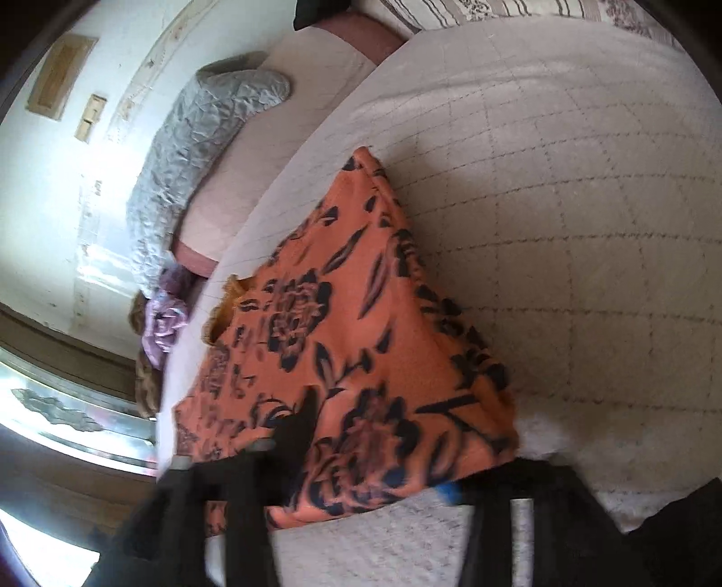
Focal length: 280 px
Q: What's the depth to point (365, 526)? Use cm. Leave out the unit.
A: 12.8
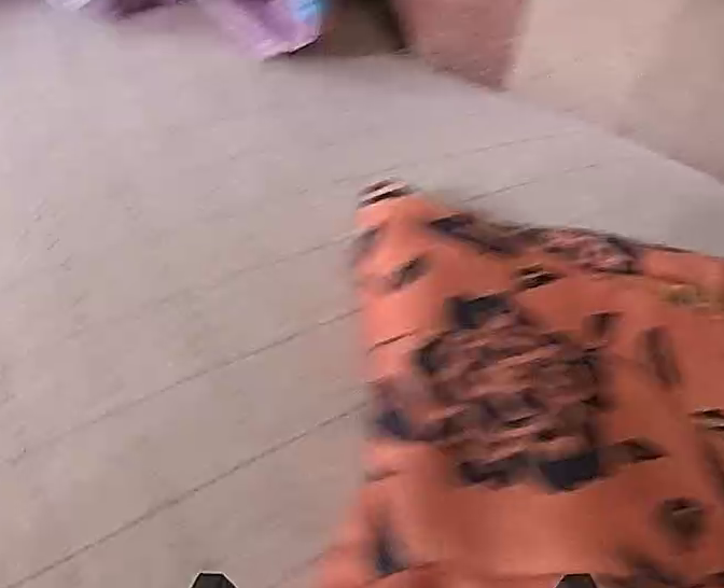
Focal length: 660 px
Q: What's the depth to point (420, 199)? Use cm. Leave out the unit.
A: 25.9
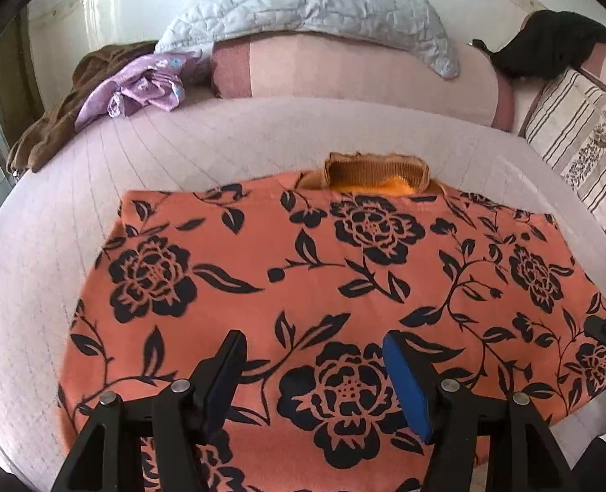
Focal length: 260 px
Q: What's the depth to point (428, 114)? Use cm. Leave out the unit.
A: 47.0
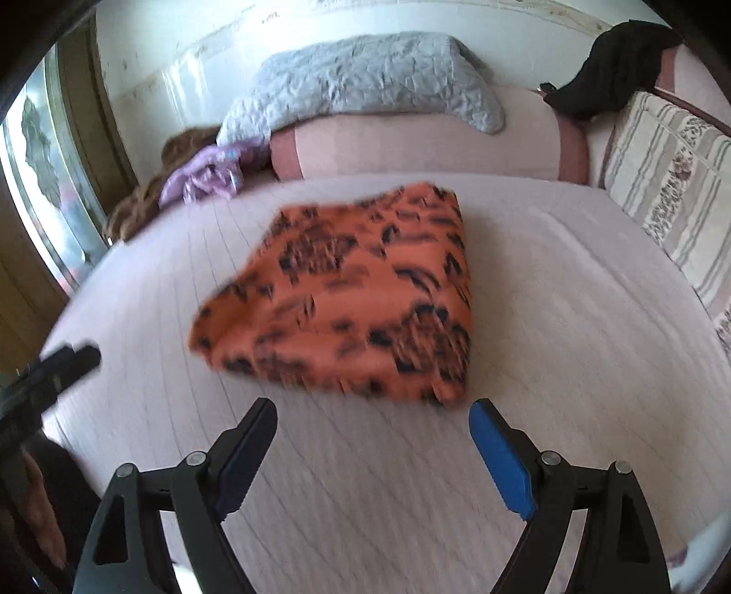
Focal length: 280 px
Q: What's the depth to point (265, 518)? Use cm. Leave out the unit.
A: 13.7
